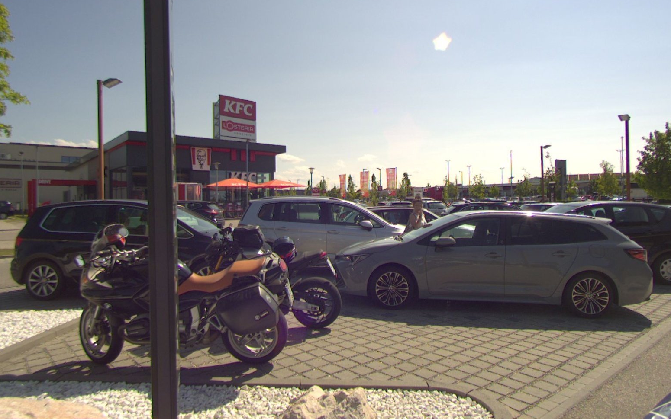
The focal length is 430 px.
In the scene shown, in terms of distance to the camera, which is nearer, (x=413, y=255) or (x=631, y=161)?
(x=413, y=255)

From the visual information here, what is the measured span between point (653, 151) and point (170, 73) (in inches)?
1048

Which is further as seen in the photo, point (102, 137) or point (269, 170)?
point (269, 170)

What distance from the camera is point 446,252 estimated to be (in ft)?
20.4

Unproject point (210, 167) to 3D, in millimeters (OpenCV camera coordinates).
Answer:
(-11268, -3656, 38128)

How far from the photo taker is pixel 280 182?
37.3m

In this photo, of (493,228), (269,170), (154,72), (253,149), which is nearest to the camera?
(154,72)

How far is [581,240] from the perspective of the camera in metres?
6.12

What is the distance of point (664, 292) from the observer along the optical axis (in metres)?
7.77

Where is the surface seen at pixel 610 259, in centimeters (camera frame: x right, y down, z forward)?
(374, 65, 604)

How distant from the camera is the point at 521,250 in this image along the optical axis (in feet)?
20.2

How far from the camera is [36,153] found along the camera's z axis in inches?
2355

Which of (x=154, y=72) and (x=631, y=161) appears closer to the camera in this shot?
(x=154, y=72)

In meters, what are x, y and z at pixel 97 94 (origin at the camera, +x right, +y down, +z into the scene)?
(-8.89, -4.12, 15.57)

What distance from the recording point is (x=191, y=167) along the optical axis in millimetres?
36981

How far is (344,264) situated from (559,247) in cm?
304

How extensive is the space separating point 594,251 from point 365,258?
10.4ft

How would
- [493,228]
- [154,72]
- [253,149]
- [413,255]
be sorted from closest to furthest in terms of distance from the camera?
[154,72] < [413,255] < [493,228] < [253,149]

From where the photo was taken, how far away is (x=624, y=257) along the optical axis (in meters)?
6.07

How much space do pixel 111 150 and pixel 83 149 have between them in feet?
112

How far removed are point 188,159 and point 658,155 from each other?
32.6m

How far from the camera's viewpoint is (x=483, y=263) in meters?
6.16

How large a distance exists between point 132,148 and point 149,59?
35.1m
